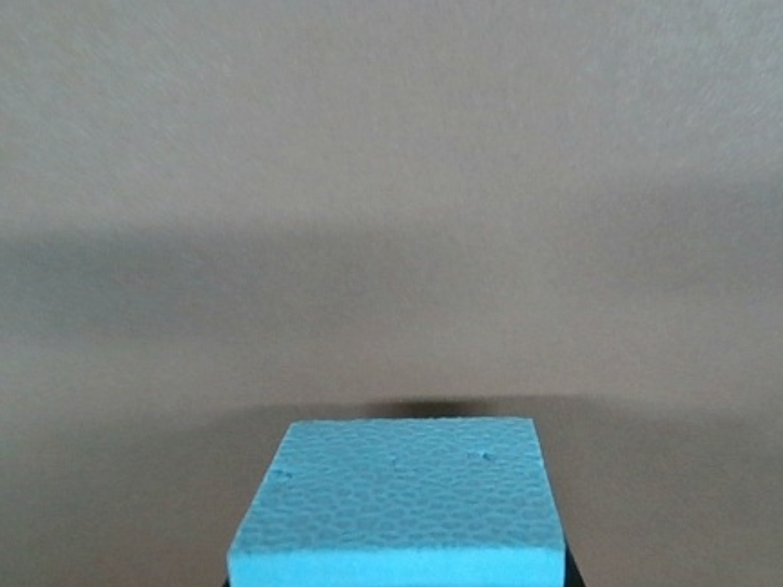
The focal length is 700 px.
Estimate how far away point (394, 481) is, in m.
0.14
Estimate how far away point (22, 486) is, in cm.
21.3
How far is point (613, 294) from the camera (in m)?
0.19
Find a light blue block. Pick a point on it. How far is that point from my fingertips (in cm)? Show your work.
Where the fingertips would meet: pixel (411, 559), depth ≈ 16.4 cm
Light blue block: pixel (399, 553), depth ≈ 11.7 cm
Forward = object depth - fingertip depth = 11.7 - 16.4 = -4.7 cm
Right of the fingertips ≈ 0.1 cm
Down from the fingertips ≈ -1.8 cm
Straight-line distance = √(forward² + right² + down²) = √((-4.7)² + 0.1² + (-1.8)²) = 5.0 cm
